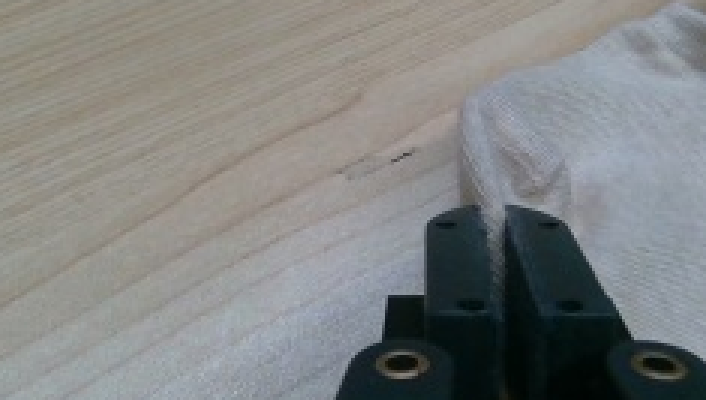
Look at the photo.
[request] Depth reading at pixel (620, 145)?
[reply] 14.3cm
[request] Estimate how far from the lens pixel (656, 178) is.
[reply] 13.6cm
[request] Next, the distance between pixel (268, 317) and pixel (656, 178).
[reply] 8.7cm
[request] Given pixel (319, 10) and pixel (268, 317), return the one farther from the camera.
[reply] pixel (319, 10)
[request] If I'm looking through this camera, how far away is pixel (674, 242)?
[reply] 12.3cm
